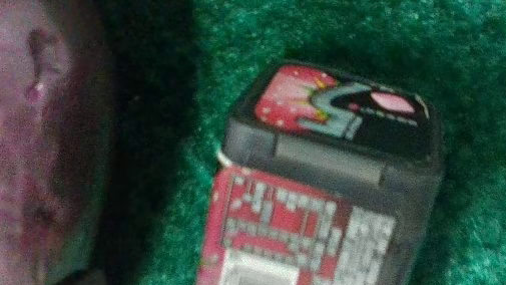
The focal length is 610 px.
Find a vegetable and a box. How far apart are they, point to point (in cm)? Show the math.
Vegetable: at (40, 143), depth ~ 11.7 cm
Box: at (321, 244), depth ~ 11.3 cm
Gap across the image ~ 5.7 cm
Depth gap = 11.7 - 11.3 = 0.4 cm
Distance = sqrt(gap across the image**2 + depth gap**2) = sqrt(5.7**2 + 0.4**2) = 5.7 cm
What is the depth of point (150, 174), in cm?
16.0
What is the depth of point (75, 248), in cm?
13.6
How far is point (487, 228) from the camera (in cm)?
16.2
